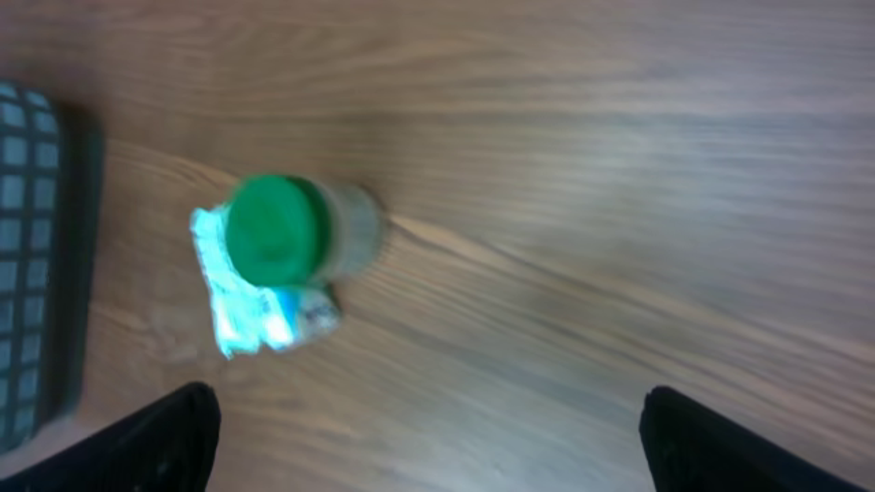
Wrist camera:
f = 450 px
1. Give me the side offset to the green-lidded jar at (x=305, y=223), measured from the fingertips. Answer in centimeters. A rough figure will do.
left 7 cm
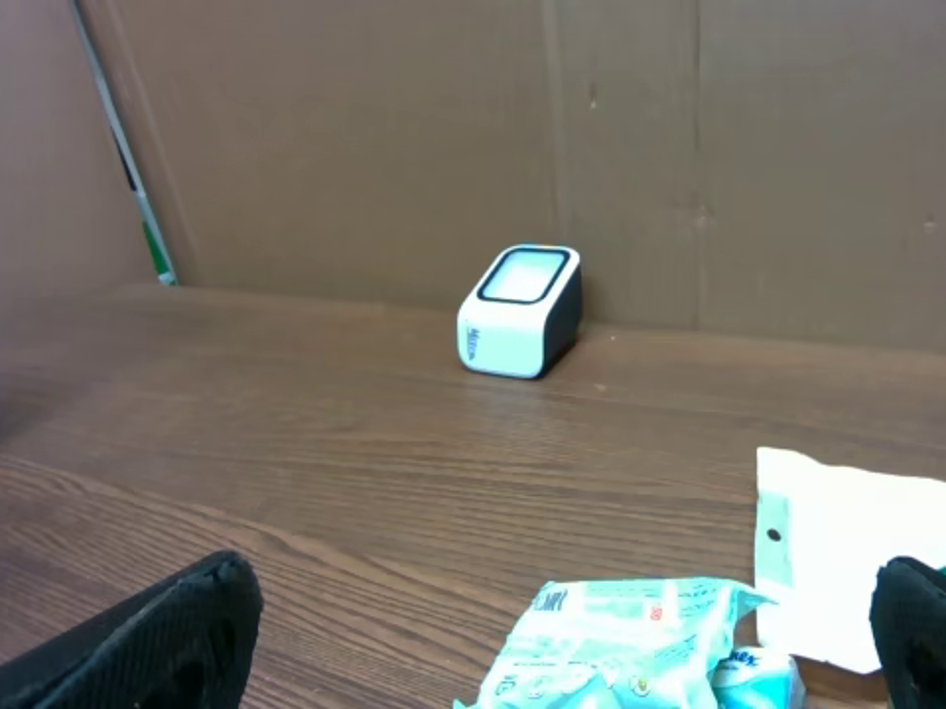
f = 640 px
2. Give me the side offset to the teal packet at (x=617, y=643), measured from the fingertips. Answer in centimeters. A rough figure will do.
right 2 cm
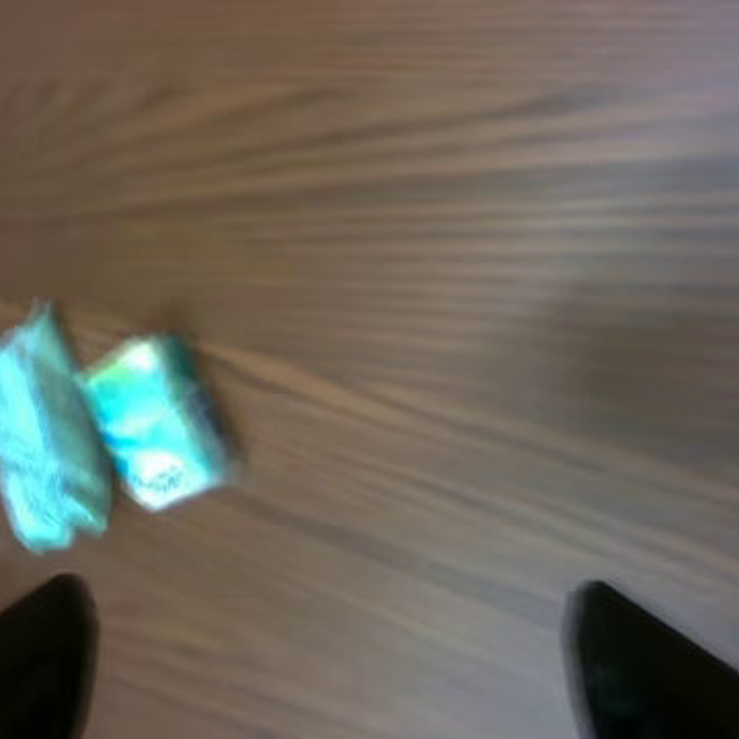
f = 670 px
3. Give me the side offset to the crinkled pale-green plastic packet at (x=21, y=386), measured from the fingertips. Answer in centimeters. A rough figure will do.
left 18 cm
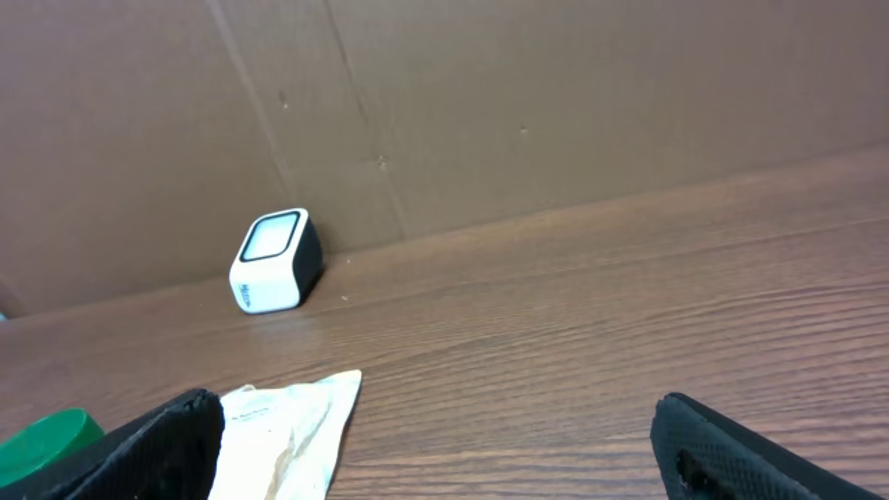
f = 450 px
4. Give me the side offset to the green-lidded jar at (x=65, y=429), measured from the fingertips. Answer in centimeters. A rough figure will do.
left 25 cm
